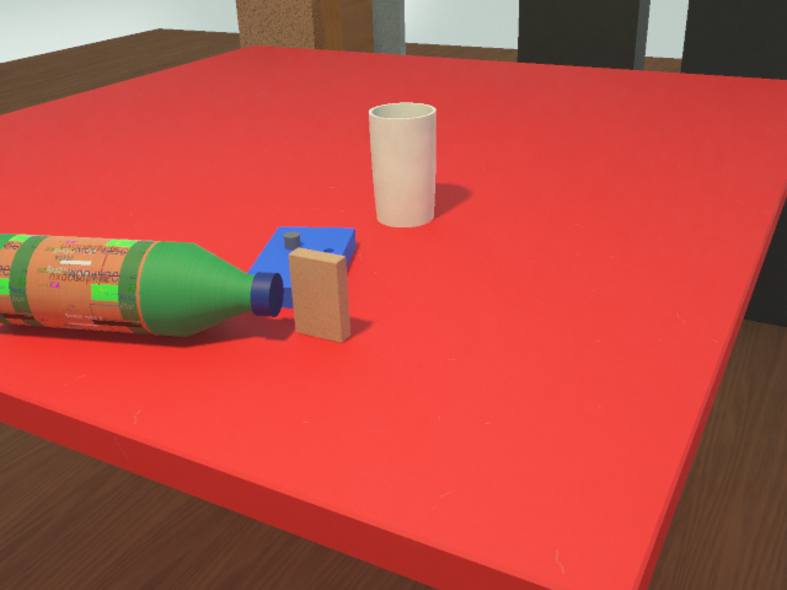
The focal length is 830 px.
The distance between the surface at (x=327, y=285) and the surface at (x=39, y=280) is 195 millimeters.
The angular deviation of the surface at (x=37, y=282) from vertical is 26 deg.
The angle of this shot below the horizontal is 26 deg.
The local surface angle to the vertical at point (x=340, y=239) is 90 deg.
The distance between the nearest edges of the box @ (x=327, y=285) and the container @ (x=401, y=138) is 191 millimeters.
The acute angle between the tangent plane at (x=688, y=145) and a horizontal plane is 0 deg.
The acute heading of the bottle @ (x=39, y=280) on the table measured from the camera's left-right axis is 11 deg.
